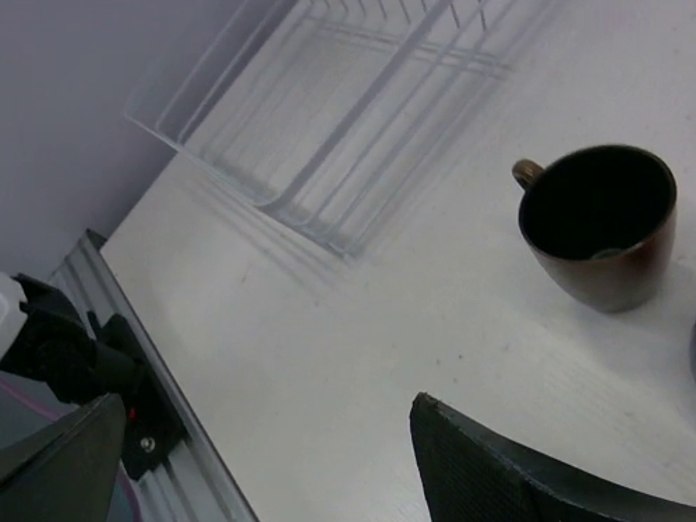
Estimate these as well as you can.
Input: Work out how far the gripper fingertips are from the table rail at 202,504.
Output: roughly 323 mm
